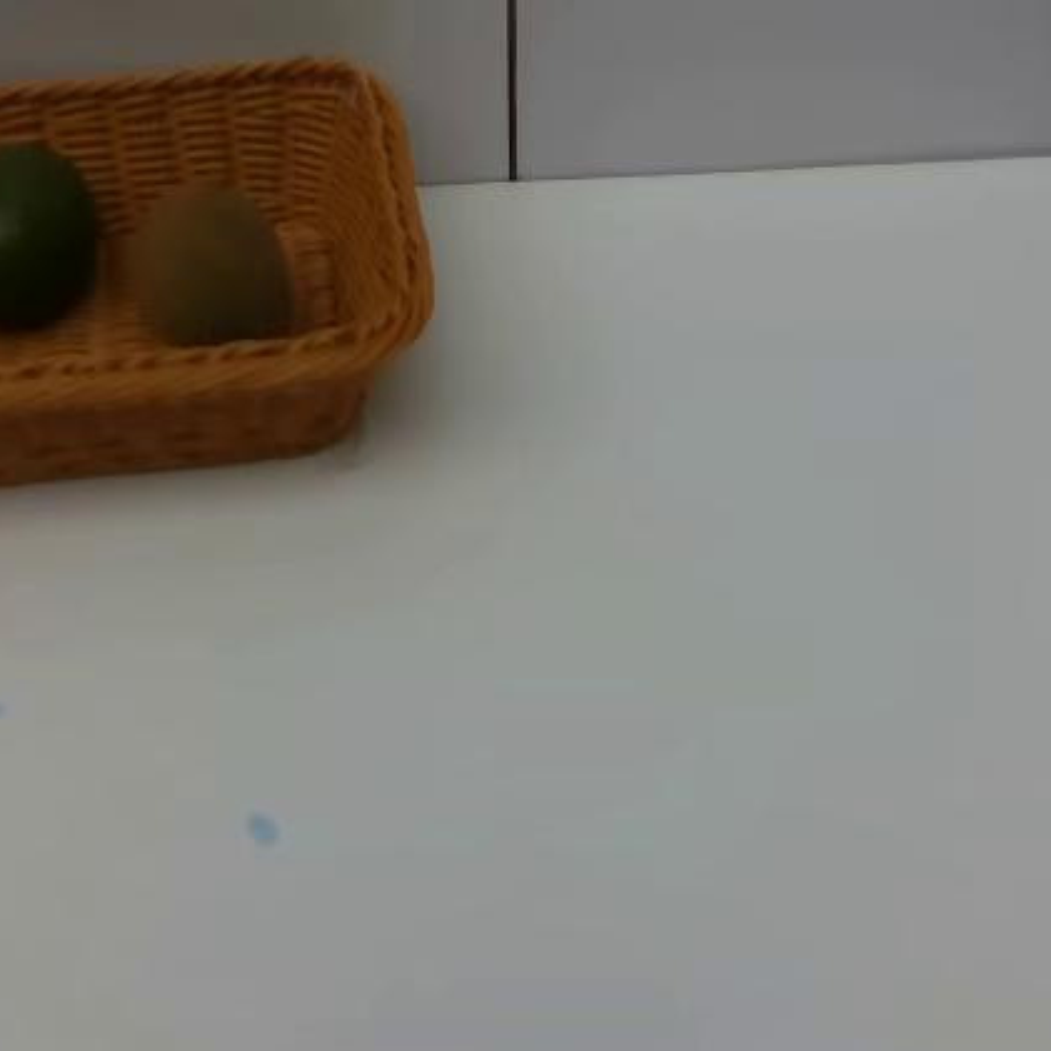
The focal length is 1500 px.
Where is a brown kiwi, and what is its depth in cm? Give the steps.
Pixel: (208, 255)
Endpoints: (137, 272), (280, 254)
Apparent span = sqrt((280 - 137)^2 + (272 - 254)^2) = 144 px
True span: about 5.2 cm
Distance = focal length * true span / apparent span = 1500 * 5.2 / 144 = 54.2 cm
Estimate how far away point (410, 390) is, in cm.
58.7
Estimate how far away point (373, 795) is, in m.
0.46
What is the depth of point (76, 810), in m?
0.45
